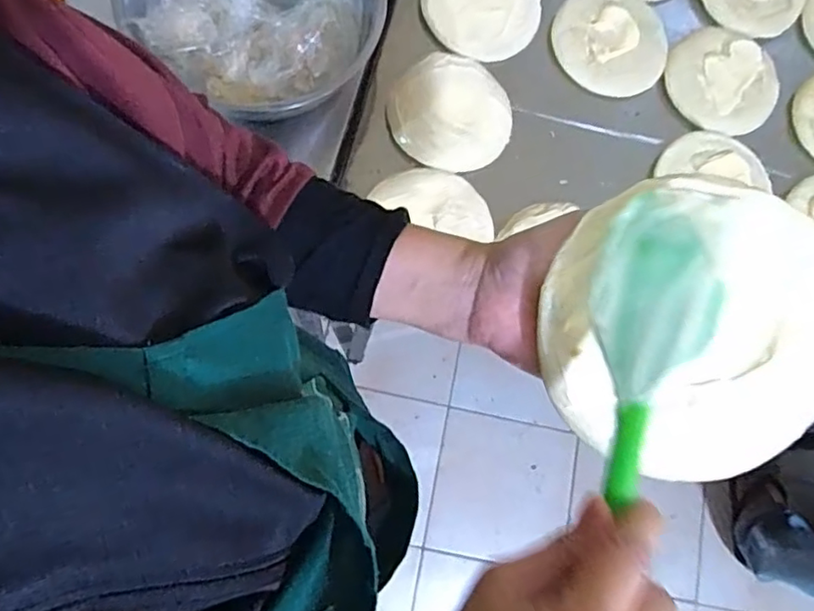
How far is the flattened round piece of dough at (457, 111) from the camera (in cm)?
71.7
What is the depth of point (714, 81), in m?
0.75
